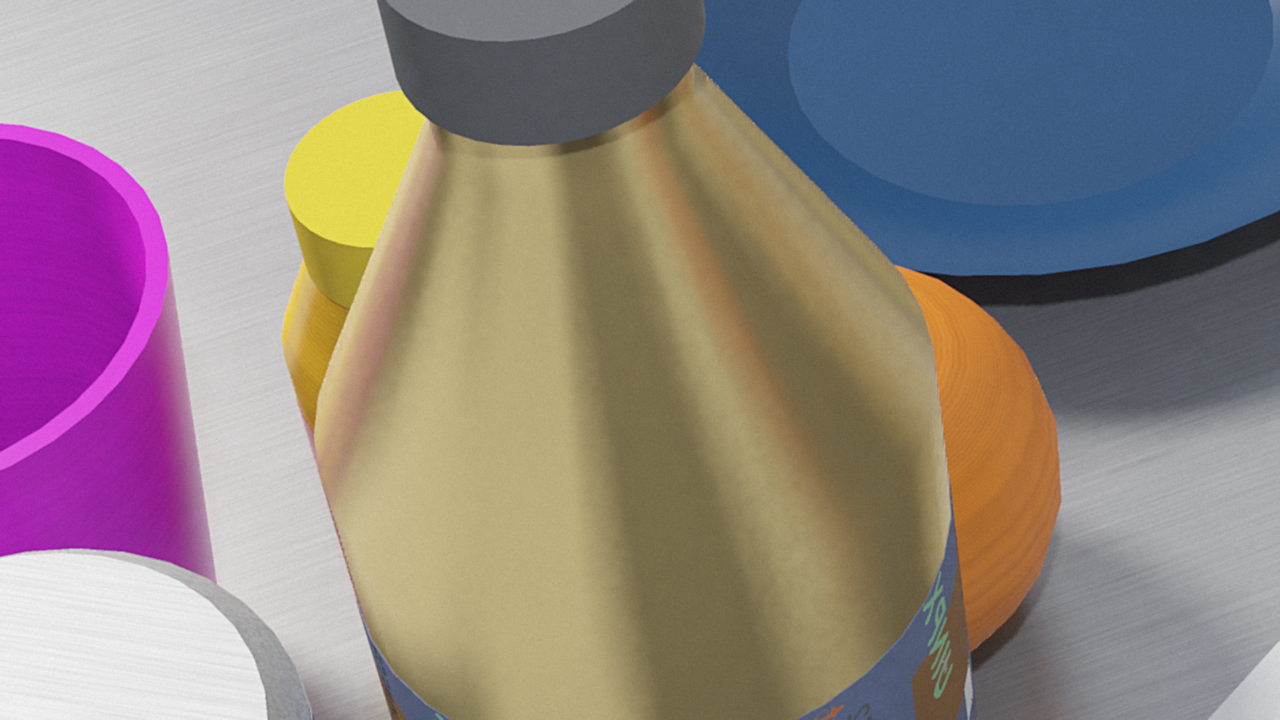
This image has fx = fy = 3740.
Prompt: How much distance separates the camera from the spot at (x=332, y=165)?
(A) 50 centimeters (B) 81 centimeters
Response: A

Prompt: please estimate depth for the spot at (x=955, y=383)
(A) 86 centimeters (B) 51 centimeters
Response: B

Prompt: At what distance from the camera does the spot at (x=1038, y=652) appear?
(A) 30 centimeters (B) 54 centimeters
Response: B

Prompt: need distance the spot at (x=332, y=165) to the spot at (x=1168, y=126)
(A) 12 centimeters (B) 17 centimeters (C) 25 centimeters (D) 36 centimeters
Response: B

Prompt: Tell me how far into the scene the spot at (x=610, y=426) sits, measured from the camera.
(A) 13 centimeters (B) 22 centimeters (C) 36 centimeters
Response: C

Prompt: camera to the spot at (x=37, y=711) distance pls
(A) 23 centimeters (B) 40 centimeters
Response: B

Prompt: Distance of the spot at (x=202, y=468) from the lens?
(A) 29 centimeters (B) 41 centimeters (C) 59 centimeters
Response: C

